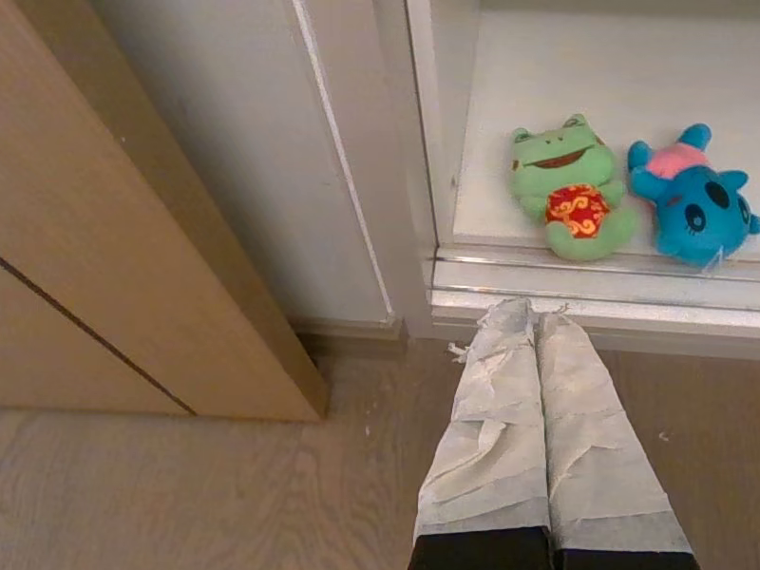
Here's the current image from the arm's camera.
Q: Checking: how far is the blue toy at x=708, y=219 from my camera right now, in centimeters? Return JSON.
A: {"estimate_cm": 67.9}
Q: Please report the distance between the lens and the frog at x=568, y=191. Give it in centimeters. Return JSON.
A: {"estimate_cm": 71.8}
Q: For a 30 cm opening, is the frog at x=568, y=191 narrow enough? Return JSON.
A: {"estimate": true}
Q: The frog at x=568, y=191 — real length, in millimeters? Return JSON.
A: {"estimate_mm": 167}
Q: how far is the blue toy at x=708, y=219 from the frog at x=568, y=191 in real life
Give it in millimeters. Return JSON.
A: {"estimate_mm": 159}
